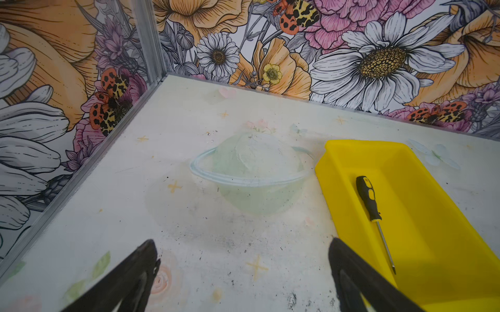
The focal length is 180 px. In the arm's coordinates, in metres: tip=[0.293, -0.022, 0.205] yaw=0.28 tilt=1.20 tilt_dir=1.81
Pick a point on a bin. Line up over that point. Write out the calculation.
Bin: pixel (433, 216)
Going straight down, the gripper lands at: (226, 292)
Offset right in the image ≈ 0.346 m
Offset up in the image ≈ 0.095 m
Image right, in the arm's axes = (cos(yaw), sin(yaw)) = (cos(0.28), sin(0.28)) = (0.961, 0.276)
Image up, in the arm's axes = (-sin(yaw), cos(yaw)) = (-0.276, 0.961)
Move = offset right * image right + offset up * image up = 0.346 * (0.961, 0.276) + 0.095 * (-0.276, 0.961) = (0.306, 0.187) m
Goal = tip + move = (0.293, -0.022) + (0.306, 0.187) = (0.599, 0.165) m
Distance to move = sqrt(0.306^2 + 0.187^2) = 0.359 m
Lined up to begin with (within 0.02 m)? 0.359 >= 0.02, so no
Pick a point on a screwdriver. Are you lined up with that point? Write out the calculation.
Screwdriver: pixel (372, 205)
Going straight down, the gripper lands at: (226, 292)
Offset right in the image ≈ 0.259 m
Offset up in the image ≈ 0.118 m
Image right, in the arm's axes = (cos(yaw), sin(yaw)) = (cos(0.28), sin(0.28)) = (0.961, 0.276)
Image up, in the arm's axes = (-sin(yaw), cos(yaw)) = (-0.276, 0.961)
Move = offset right * image right + offset up * image up = 0.259 * (0.961, 0.276) + 0.118 * (-0.276, 0.961) = (0.216, 0.185) m
Goal = tip + move = (0.293, -0.022) + (0.216, 0.185) = (0.509, 0.163) m
Distance to move = sqrt(0.216^2 + 0.185^2) = 0.284 m
Lined up (within 0.02 m)? 0.284 >= 0.02, so no
